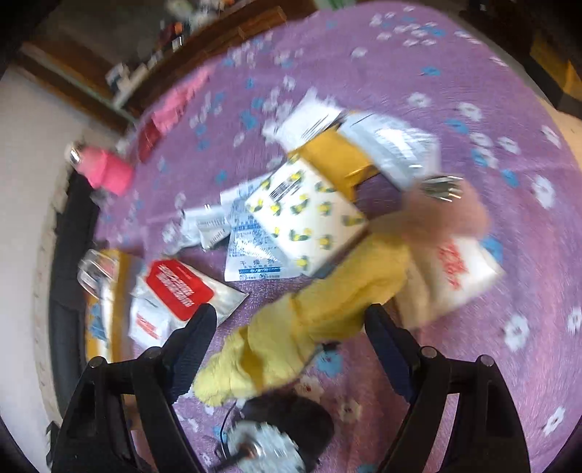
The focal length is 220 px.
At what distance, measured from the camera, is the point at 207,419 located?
0.166m

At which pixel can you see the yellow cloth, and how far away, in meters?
(313, 320), 0.119 meters

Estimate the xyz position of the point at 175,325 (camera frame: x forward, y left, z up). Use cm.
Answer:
(21.4, 12.7, -9.0)

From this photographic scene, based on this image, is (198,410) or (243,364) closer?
(243,364)

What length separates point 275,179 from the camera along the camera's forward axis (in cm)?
15.6

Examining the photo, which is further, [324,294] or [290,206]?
[290,206]

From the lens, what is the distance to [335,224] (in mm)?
140

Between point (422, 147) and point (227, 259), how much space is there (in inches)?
6.94

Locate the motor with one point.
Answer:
(276,437)

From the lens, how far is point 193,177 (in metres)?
0.271

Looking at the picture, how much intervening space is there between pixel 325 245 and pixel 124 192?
1.641 ft

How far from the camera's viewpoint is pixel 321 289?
124mm

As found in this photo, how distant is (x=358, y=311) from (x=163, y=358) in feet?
0.322

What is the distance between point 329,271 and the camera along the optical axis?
145 mm

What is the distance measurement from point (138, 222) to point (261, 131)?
0.848 ft

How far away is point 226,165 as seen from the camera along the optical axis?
9.71 inches

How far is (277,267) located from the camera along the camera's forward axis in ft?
0.573

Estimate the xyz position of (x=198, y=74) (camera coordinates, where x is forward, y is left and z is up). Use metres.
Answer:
(0.376, 0.214, 0.397)

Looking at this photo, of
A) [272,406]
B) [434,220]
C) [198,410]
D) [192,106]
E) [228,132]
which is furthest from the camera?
[192,106]
